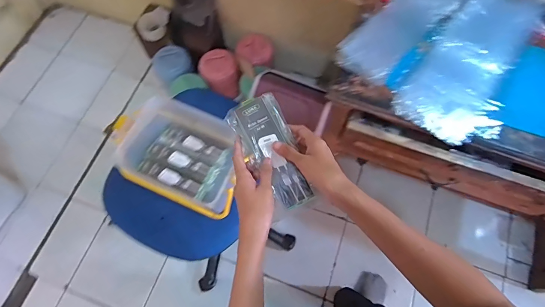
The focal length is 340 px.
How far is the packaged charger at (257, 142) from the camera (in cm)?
47.8
